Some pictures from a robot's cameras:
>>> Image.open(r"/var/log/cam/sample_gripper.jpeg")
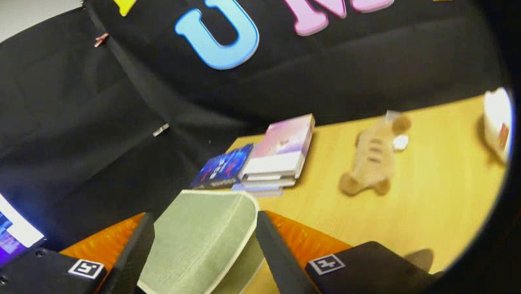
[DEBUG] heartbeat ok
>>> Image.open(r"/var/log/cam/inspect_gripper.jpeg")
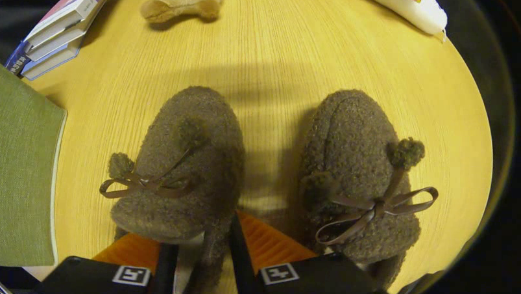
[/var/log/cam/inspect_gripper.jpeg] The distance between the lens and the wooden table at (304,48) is 22.8 centimetres.
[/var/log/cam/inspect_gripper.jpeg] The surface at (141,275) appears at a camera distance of 5.9 centimetres.
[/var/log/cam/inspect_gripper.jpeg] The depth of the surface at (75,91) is 22.4 centimetres.
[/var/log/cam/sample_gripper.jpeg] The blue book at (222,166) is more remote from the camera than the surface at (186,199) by 30.3 centimetres.
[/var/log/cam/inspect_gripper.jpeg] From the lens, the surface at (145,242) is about 9.2 centimetres away.
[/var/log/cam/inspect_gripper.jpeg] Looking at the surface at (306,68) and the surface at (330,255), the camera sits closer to the surface at (330,255).
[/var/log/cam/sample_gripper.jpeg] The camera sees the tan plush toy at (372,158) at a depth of 43.8 centimetres.
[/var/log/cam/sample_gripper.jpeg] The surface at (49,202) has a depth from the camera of 61.2 centimetres.
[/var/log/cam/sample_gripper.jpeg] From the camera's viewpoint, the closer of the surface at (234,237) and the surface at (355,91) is the surface at (234,237).
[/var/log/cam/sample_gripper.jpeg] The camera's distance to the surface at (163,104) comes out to 112.6 centimetres.
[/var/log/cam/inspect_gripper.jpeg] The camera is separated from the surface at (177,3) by 20.9 centimetres.
